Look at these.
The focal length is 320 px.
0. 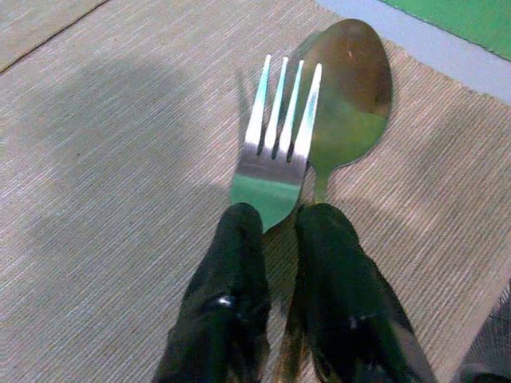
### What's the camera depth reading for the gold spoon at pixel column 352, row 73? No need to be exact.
5 inches

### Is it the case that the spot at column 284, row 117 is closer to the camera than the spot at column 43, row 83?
yes

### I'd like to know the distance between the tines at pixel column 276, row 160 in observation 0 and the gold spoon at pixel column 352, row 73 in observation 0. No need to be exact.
2 inches

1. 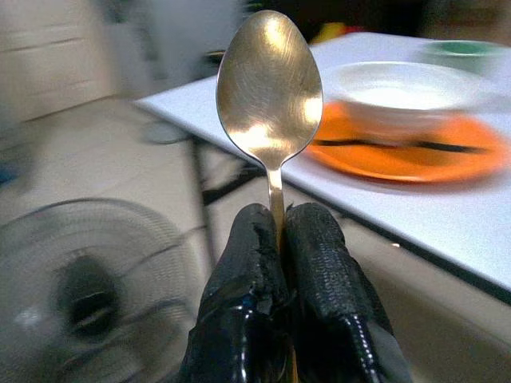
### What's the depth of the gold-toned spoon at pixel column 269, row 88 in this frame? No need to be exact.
5 inches

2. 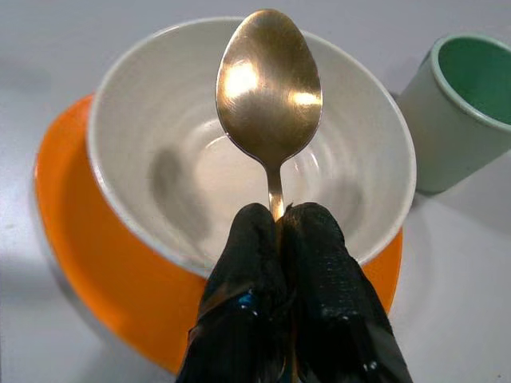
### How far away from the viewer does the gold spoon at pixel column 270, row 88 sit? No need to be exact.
5 inches

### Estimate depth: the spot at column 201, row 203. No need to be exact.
8 inches

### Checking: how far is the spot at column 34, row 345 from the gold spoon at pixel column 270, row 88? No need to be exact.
6 inches

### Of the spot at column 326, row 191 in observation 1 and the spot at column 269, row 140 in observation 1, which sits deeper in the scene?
the spot at column 326, row 191 in observation 1

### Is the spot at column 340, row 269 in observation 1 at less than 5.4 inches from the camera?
yes

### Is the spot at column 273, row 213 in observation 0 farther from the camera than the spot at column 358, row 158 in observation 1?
no

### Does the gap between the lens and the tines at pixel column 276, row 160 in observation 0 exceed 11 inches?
no

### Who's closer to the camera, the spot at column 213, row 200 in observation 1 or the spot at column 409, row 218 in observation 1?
the spot at column 409, row 218 in observation 1

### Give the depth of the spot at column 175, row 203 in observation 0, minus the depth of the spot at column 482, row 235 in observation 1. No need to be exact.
-5 inches

